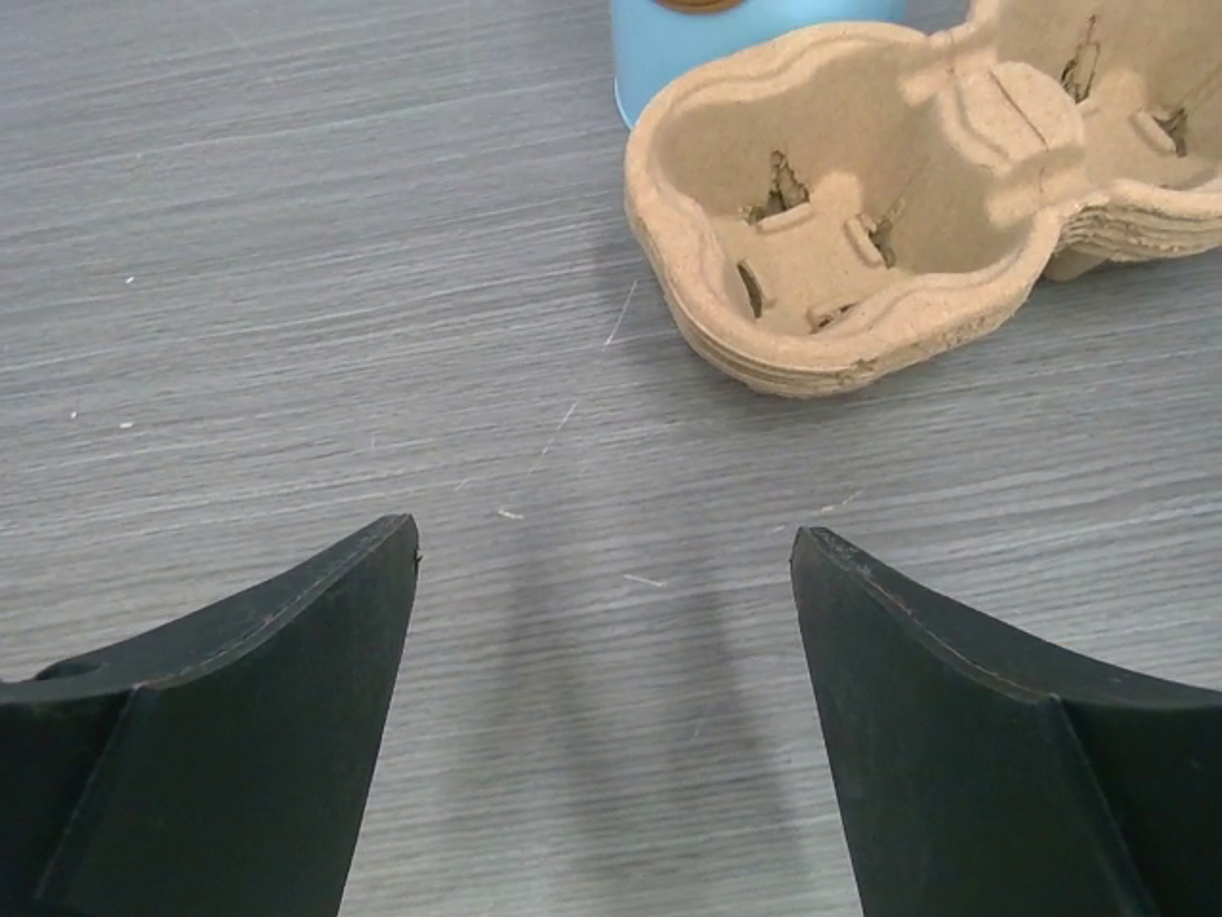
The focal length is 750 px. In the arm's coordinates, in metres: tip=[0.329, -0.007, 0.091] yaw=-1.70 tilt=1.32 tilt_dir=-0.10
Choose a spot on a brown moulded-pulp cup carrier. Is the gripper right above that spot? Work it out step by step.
Brown moulded-pulp cup carrier: at (860, 211)
Spot straight below the gripper: (628, 632)
Gap right in the picture: about 0.077 m
Gap up in the picture: about 0.129 m
Picture right, in the arm's axes = (cos(yaw), sin(yaw)) = (cos(-1.70), sin(-1.70)) = (-0.129, -0.992)
Picture up, in the arm's axes = (-sin(yaw), cos(yaw)) = (0.992, -0.129)
Move = gap right * picture right + gap up * picture up = 0.077 * (-0.129, -0.992) + 0.129 * (0.992, -0.129) = (0.118, -0.093) m
Goal = tip + move = (0.329, -0.007) + (0.118, -0.093) = (0.447, -0.100) m
Length of the move = sqrt(0.118^2 + (-0.093)^2) = 0.150 m
Lined up (within 0.02 m)? 0.150 >= 0.02, so no
